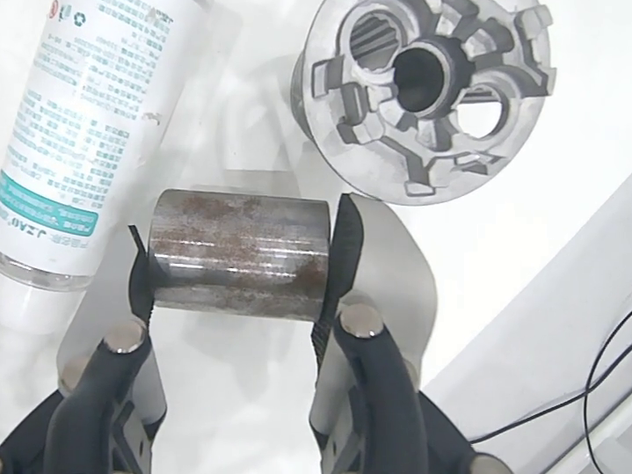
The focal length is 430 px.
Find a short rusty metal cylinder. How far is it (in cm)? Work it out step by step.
Position in the image: (221, 253)
Opposite edges: (148, 245), (327, 262)
Span in pixels = sqrt((327 - 148)^2 + (262 - 245)^2) = 180 px
Physical span: about 4.7 cm
Distance = focal length * physical span / span in pixels = 430 * 4.7 / 180 = 11.2 cm
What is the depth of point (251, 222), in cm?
11.4
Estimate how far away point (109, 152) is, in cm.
11.2
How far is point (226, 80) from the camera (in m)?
0.143
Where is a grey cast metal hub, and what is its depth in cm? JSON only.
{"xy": [432, 27], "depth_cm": 9.1}
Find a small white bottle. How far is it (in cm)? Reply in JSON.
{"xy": [124, 25], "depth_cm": 10.1}
